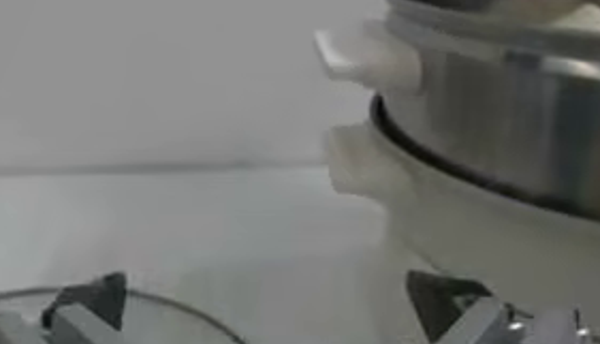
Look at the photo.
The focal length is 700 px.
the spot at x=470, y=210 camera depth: 0.330 m.
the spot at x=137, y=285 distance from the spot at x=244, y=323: 0.089 m.
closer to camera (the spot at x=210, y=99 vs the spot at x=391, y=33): The spot at x=391, y=33.
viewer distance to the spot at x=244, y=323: 0.470 m.
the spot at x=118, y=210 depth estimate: 0.611 m.
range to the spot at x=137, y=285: 0.504 m.
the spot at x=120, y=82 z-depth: 0.661 m.
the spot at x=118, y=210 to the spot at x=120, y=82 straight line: 0.131 m.
